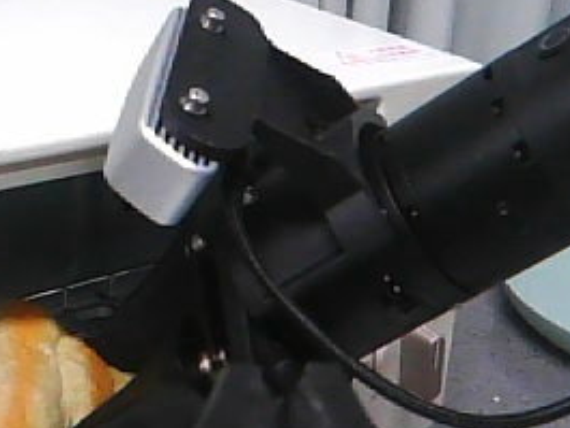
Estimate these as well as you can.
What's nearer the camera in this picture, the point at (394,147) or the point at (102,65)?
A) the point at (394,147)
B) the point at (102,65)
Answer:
A)
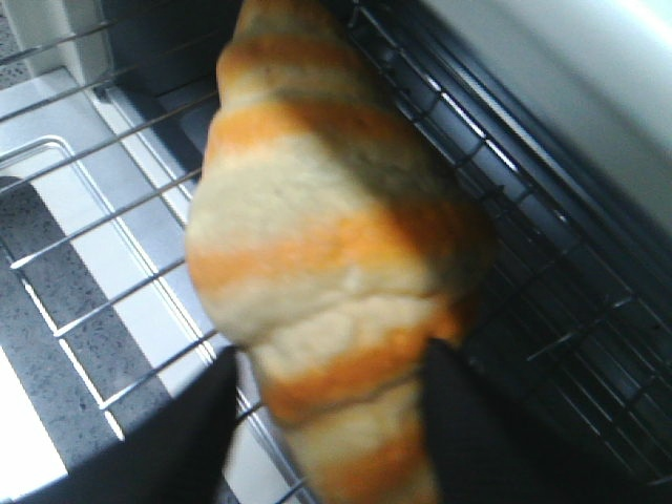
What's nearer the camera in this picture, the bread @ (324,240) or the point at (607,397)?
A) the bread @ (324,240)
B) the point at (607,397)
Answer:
A)
